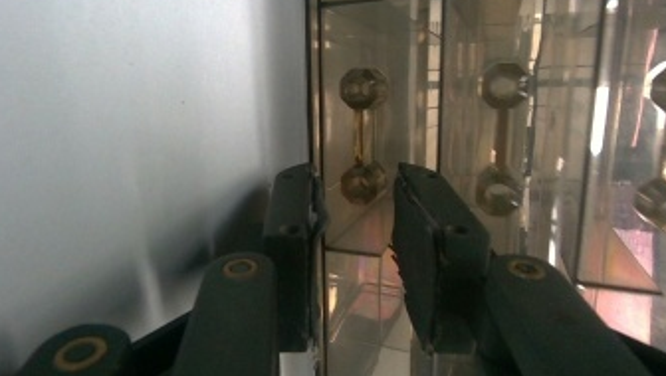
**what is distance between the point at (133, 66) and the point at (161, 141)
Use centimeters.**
1.5

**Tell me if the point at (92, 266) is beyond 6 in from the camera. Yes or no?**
No.

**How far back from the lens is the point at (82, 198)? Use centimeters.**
6.8

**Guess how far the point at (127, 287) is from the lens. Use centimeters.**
7.3

